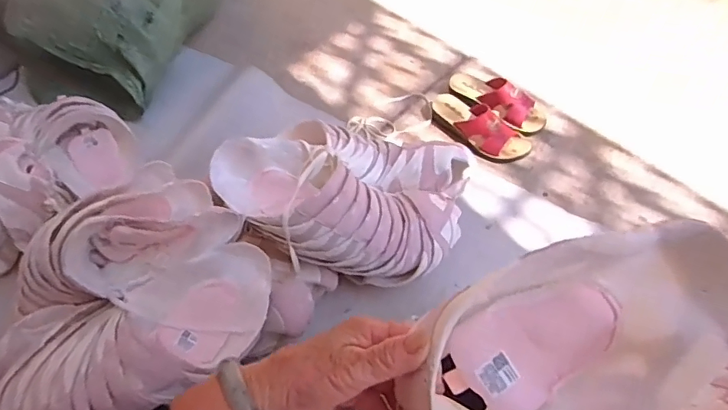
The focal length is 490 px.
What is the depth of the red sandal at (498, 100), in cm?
105.4
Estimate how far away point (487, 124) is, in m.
0.981
